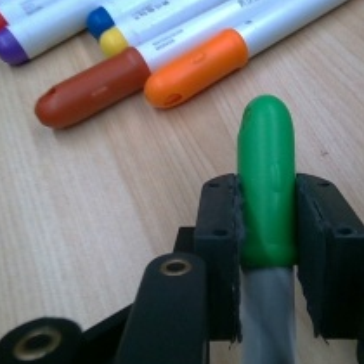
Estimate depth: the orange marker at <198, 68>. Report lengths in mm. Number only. 154
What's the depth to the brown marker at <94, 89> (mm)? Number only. 154
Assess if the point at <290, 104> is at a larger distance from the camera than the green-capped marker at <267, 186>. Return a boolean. true
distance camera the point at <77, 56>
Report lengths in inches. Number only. 7.2
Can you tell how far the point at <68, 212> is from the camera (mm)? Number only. 147
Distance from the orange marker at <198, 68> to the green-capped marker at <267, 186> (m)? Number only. 0.079
